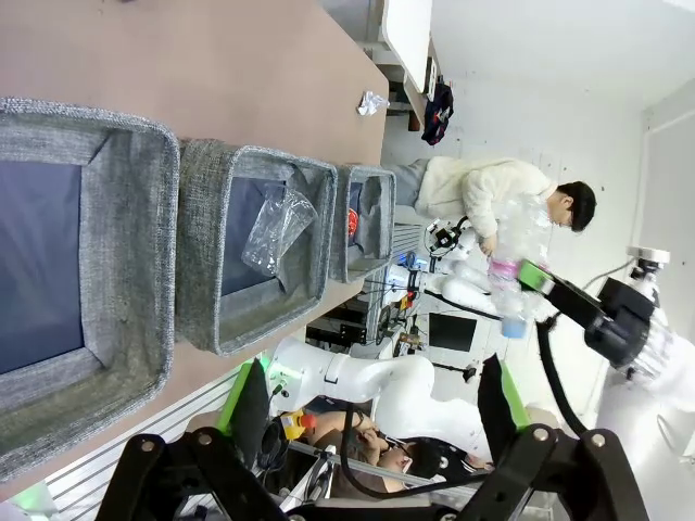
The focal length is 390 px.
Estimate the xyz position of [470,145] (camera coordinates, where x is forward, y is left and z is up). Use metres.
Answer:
(3.332, -1.081, 1.087)

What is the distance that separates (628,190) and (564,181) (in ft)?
2.085

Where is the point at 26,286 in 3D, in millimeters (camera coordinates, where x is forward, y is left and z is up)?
(232, 253, -15)

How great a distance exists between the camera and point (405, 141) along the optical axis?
353.0 centimetres

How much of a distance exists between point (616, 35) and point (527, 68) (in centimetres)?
106.7

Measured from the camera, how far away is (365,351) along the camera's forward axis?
2060mm

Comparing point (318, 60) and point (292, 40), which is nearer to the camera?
point (292, 40)

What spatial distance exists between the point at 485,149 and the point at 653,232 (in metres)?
1.659

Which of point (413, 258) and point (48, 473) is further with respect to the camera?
point (413, 258)

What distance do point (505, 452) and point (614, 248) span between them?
3.742 meters

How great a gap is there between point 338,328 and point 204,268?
1.838 m

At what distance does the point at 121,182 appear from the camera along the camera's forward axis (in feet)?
0.954

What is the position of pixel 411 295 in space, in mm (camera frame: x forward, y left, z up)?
(2379, -367, -179)

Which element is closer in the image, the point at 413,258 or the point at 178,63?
the point at 178,63

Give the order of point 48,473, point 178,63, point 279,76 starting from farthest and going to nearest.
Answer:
point 279,76, point 178,63, point 48,473

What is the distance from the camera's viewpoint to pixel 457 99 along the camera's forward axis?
3.280m

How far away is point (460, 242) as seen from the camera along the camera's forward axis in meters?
1.914

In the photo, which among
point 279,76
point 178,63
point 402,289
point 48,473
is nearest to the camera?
point 48,473

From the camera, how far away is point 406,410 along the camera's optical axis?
80.0 centimetres

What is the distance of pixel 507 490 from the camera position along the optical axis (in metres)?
0.076

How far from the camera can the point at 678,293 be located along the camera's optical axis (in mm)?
2018

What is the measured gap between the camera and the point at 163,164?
0.888ft

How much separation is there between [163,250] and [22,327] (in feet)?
0.456
